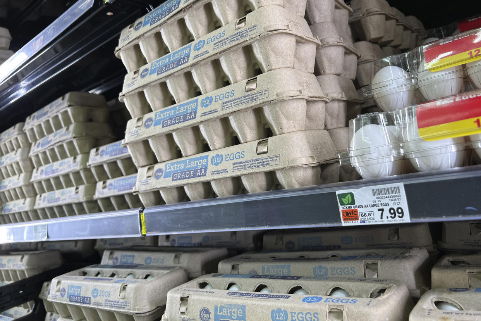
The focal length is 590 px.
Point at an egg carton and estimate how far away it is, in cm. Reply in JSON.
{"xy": [234, 106], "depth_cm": 73.9}
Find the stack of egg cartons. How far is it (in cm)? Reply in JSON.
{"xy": [67, 152], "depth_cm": 114.2}
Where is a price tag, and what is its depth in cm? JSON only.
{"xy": [373, 205], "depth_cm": 58.4}
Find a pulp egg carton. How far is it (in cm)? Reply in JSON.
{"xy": [342, 267], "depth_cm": 70.3}
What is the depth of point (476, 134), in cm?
56.4
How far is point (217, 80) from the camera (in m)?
0.795
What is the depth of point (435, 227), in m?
0.823
